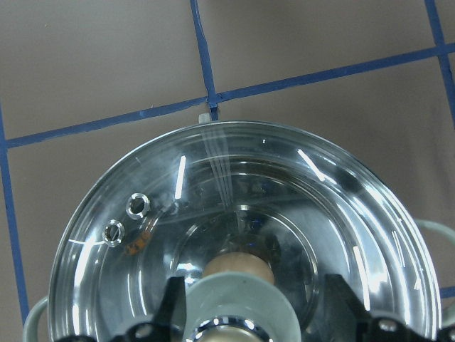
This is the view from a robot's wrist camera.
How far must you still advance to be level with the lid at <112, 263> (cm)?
around 7cm
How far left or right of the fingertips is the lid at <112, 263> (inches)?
left 4in
